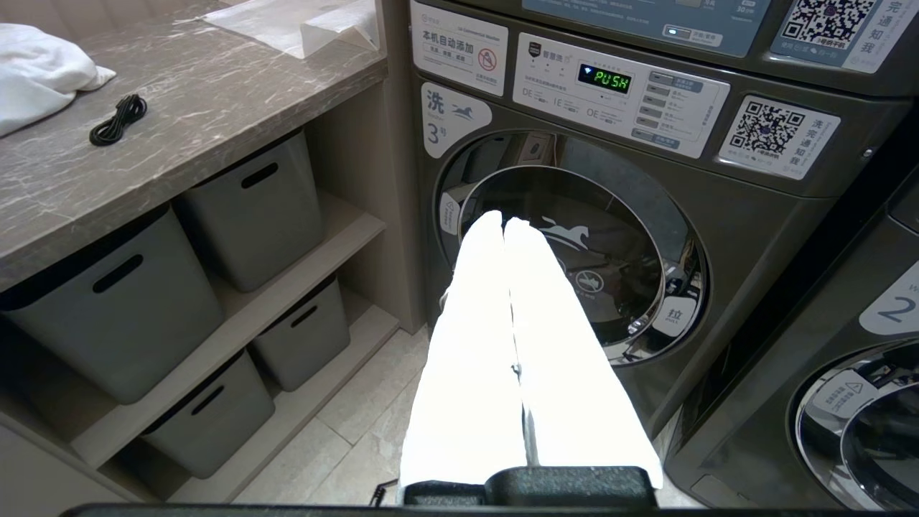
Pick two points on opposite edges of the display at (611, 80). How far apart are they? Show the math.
Physical span ≈ 6.8 cm
Edge pixels: (579, 71), (629, 85)
Span in the image = √((629 - 579)² + (85 - 71)²) = 52 px
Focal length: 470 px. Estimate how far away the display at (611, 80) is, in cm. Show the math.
Distance from the camera = focal length · physical span / span in the image = 470 · 6.8 / 52 = 61.5 cm
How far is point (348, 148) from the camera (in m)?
1.05
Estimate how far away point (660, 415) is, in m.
1.04
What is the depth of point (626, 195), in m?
0.73
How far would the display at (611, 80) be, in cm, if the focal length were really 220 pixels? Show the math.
Distance from the camera = focal length · physical span / span in the image = 220 · 6.8 / 52 = 28.8 cm
